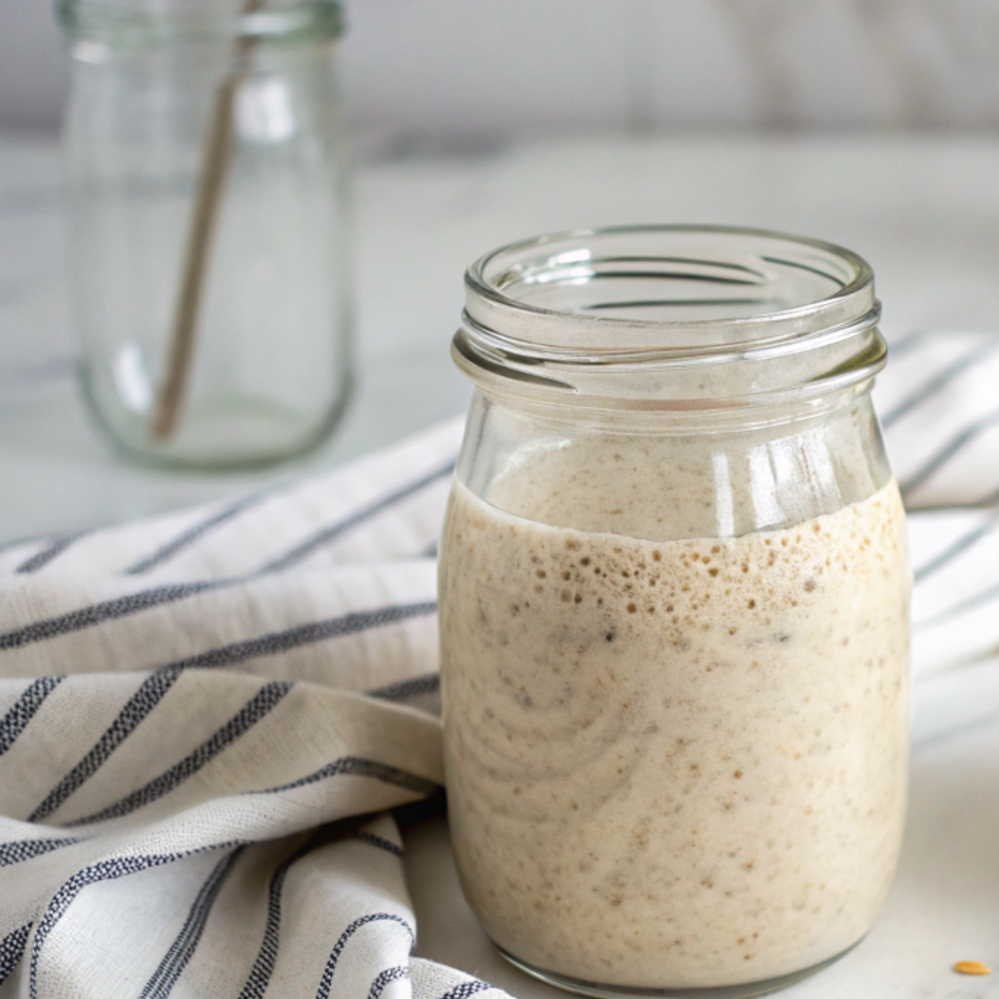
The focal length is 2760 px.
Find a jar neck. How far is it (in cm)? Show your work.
Pixel: (669, 321)
Endpoints: (460, 328), (880, 318)
Apparent size = sqrt((880 - 460)^2 + (328 - 318)^2) = 420 px
Real size: about 7.1 cm
Distance from the camera = focal length * real size / apparent size = 2760 * 7.1 / 420 = 46.7 cm
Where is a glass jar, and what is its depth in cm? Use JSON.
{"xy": [672, 613], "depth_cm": 45.6}
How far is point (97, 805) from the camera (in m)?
0.517
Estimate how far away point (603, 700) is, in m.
0.461
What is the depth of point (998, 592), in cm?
63.6
